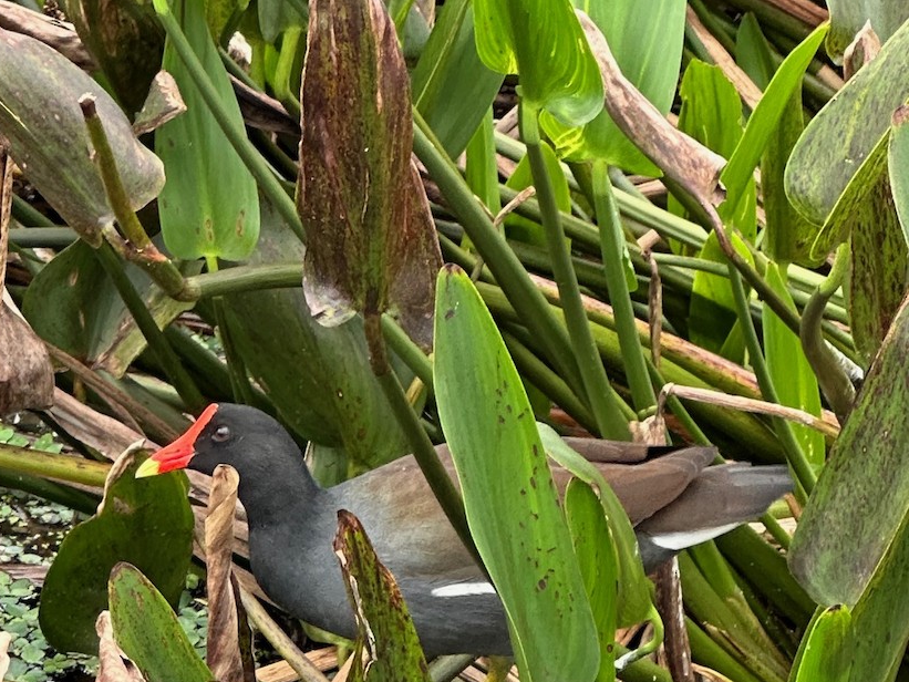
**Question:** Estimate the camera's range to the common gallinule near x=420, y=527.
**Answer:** 153.0 centimeters

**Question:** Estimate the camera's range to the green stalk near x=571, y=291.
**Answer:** 130.4 centimeters

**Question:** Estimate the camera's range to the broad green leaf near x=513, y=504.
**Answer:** 106.8 centimeters

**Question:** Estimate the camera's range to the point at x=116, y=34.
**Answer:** 130.0 centimeters

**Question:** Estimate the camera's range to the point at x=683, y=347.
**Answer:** 160.3 centimeters

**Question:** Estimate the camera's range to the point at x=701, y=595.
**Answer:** 156.8 centimeters

